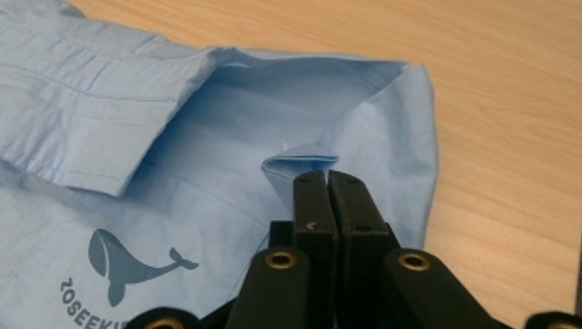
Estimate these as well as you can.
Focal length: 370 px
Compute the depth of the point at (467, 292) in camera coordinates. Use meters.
0.061 m.

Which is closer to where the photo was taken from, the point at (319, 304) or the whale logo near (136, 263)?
The point at (319, 304).

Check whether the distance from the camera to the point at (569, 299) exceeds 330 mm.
No.

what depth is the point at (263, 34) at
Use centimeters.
23.5 cm.

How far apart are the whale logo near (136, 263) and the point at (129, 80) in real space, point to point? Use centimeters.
8.8 cm.

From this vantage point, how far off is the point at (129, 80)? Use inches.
7.1 in.

